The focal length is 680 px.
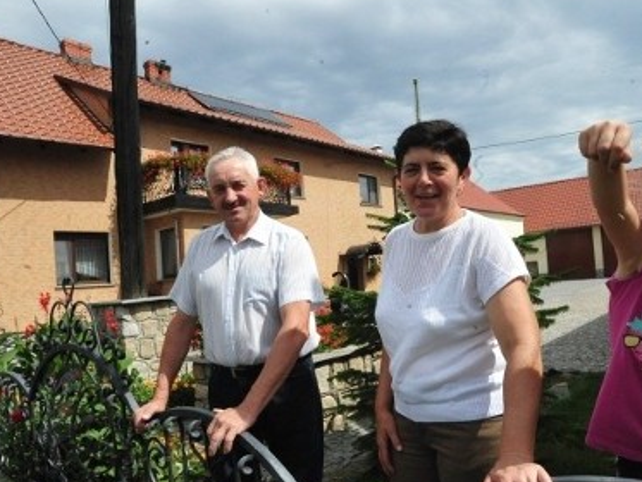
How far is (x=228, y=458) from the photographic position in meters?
2.21

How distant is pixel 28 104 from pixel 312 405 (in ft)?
47.0

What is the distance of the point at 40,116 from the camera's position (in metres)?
14.7

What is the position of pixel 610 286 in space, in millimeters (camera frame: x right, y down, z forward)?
(701, 111, 1616)

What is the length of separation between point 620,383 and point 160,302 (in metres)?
7.79

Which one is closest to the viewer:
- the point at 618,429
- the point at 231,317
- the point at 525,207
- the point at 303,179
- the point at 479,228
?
the point at 618,429

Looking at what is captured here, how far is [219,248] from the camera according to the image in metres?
2.56

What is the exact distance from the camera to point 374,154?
22.0 meters

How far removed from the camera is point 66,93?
16321mm

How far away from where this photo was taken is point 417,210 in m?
1.86

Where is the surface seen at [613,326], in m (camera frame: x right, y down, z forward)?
(0.69, 0.20, 1.58)

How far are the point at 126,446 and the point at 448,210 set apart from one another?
1.62 meters

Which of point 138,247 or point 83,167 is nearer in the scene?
point 138,247

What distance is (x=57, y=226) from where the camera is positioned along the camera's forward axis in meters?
14.5

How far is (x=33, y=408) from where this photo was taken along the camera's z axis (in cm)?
343

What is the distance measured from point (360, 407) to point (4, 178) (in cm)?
1185

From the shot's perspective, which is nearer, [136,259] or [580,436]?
[580,436]

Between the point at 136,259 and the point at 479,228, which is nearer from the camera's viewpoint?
the point at 479,228

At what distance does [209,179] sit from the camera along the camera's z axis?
2.53 metres

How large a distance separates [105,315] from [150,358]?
0.88 metres

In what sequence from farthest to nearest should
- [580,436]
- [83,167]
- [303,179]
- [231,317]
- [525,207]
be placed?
[525,207], [303,179], [83,167], [580,436], [231,317]

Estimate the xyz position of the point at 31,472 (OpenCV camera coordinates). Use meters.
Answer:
(-1.49, 1.19, 3.47)

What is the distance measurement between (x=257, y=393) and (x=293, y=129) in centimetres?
1977
